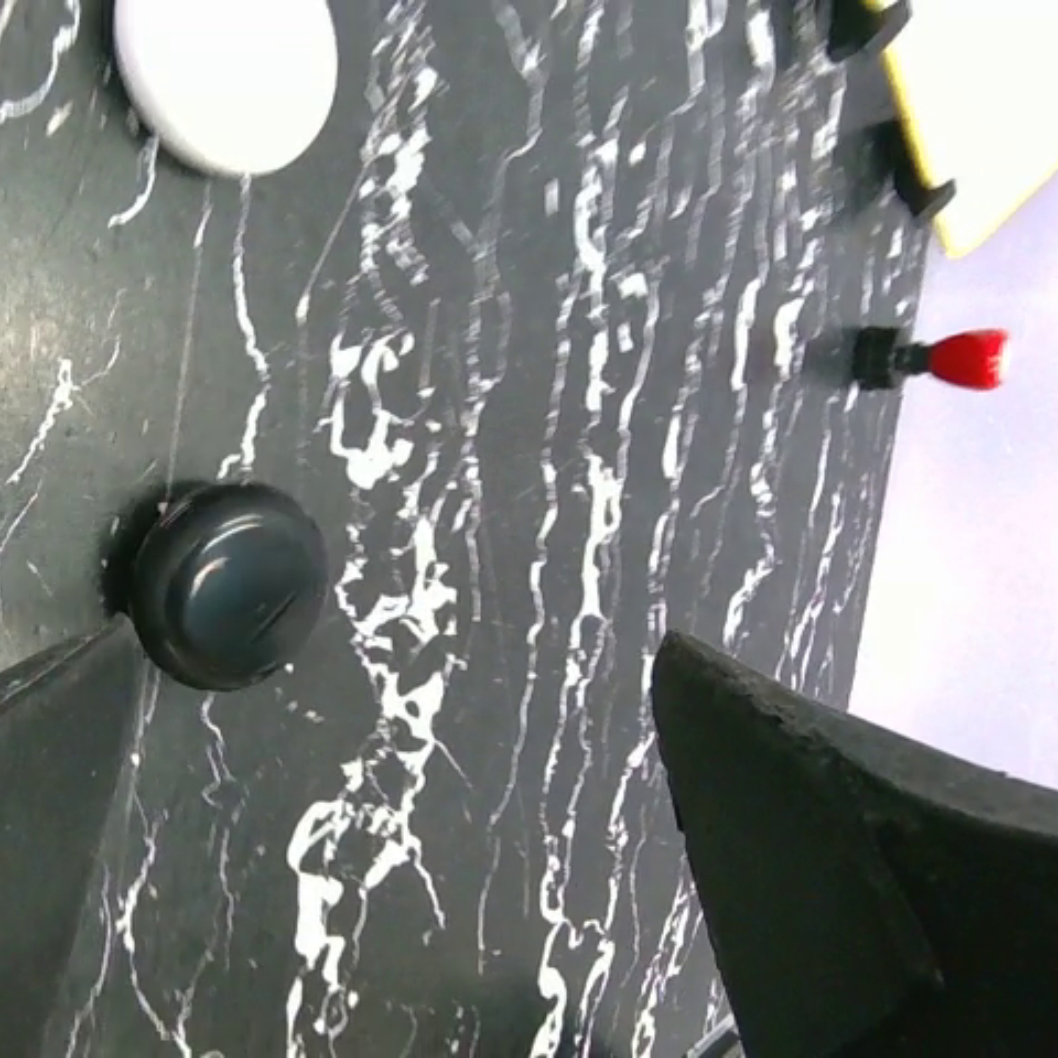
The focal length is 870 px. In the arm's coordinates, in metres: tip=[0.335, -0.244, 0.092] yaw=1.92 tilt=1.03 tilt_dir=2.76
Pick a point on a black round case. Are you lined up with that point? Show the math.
Black round case: at (230, 583)
Going straight down, the gripper lands at: (201, 591)
Gap right in the picture ≈ 0.007 m
Gap up in the picture ≈ 0.001 m
Picture right, in the arm's axes = (cos(yaw), sin(yaw)) = (cos(1.92), sin(1.92)) = (-0.342, 0.940)
Picture up, in the arm's axes = (-sin(yaw), cos(yaw)) = (-0.940, -0.342)
Move = gap right × picture right + gap up × picture up = 0.007 × (-0.342, 0.940) + 0.001 × (-0.940, -0.342) = (-0.003, 0.006) m
New position = tip + move = (0.335, -0.244) + (-0.003, 0.006) = (0.332, -0.238) m
Length of the move = √((-0.003)² + 0.006²) = 0.007 m
Lined up (within 0.02 m)? 0.007 < 0.02, so yes
